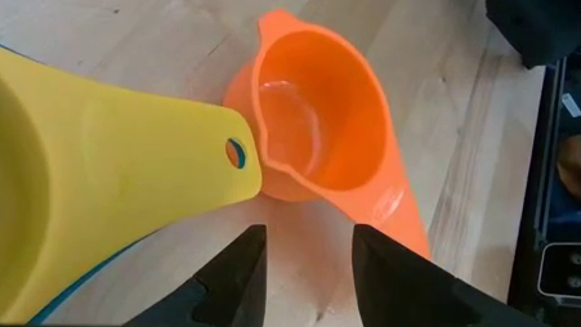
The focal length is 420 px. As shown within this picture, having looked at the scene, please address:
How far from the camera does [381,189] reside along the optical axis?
17.5 centimetres

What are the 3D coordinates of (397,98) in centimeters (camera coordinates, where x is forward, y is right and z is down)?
(26.7, 6.7, -4.1)

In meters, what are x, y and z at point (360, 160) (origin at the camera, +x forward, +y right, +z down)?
(0.186, 0.030, -0.001)

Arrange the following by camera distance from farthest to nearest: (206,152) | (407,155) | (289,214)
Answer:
(407,155)
(289,214)
(206,152)

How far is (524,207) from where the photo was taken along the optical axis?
346mm

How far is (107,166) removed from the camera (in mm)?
92

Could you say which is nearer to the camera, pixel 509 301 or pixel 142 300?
pixel 142 300

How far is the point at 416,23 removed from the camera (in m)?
0.305

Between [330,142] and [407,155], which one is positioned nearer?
[330,142]

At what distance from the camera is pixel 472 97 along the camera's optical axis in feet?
1.083

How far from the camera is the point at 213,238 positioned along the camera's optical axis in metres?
0.166

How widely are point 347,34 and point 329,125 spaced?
77mm

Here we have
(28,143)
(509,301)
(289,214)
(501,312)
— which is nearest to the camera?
(501,312)

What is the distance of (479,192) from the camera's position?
0.995ft

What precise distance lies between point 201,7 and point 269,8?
0.041 meters

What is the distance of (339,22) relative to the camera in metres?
0.250

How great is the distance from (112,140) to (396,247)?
68 millimetres

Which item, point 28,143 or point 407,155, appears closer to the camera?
point 28,143

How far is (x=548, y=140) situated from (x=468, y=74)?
0.126 meters

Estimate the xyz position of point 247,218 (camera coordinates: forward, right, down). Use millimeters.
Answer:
(178, -18, 23)

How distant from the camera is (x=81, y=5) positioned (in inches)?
6.08

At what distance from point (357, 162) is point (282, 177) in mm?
50
